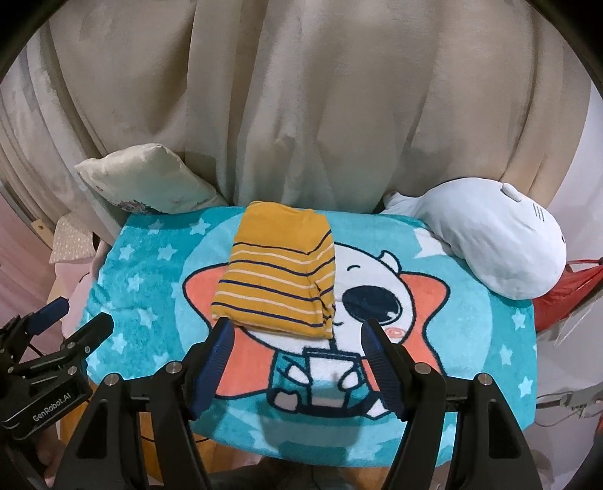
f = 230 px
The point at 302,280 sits 0.38 m from the camera.
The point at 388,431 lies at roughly 0.28 m from the camera.
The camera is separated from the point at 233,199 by 0.60 m.
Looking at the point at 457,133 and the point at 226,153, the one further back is the point at 226,153.
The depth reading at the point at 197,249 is 0.50 m.
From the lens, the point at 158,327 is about 0.41 m away.
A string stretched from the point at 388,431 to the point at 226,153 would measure 0.63 m.
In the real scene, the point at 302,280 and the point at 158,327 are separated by 0.32 m, point to point.
